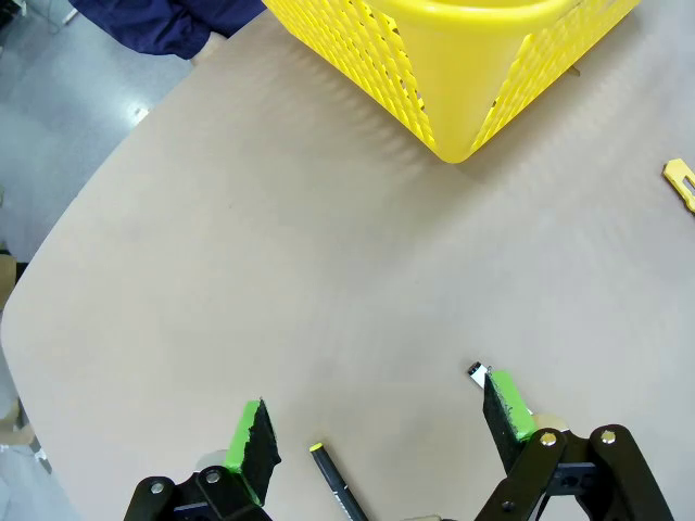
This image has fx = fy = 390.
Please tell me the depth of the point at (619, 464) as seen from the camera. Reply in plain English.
The depth of the point at (619, 464) is 7.1 cm.
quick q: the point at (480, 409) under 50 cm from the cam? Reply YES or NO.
YES
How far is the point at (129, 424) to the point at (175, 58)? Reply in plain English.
The Euclidean distance from the point at (129, 424) to the point at (175, 58) measures 171.0 cm.
